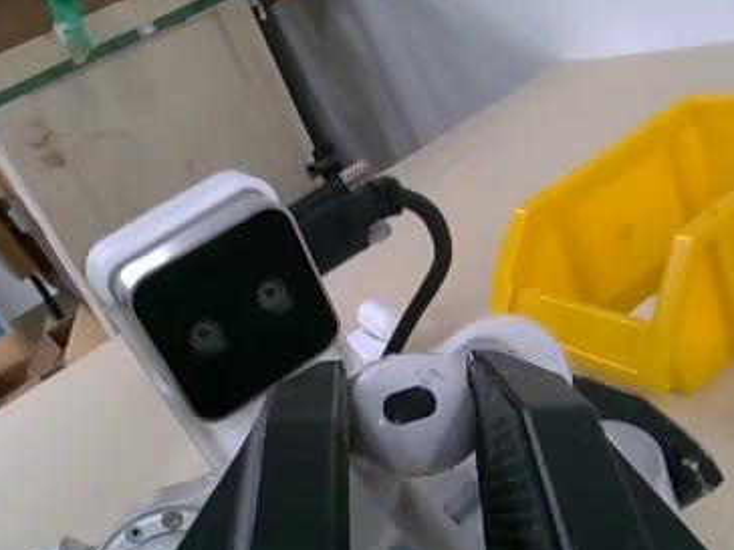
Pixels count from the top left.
- camera depth of the lid at pixel column 410, row 401: 0.098 m
- farther item, the spot at pixel column 293, row 426 vs the spot at pixel column 204, row 248: the spot at pixel column 204, row 248
- closest to lens, the spot at pixel column 220, row 383 or the spot at pixel column 107, row 97: the spot at pixel column 220, row 383
- more distant: the spot at pixel column 569, row 478 or the spot at pixel column 75, row 95: the spot at pixel column 75, row 95
- viewer distance to the spot at pixel column 696, row 385: 0.336 m
- 3D dist the spot at pixel column 107, row 97 to the lid at pixel column 410, row 401: 1.073 m
